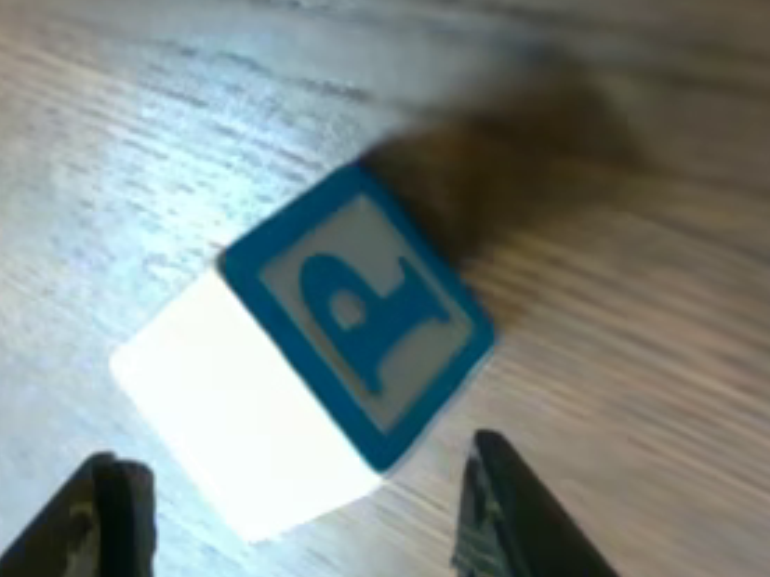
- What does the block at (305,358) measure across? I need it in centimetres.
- 3 cm
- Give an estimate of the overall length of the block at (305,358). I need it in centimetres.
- 4 cm
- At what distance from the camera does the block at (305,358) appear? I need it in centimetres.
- 10 cm
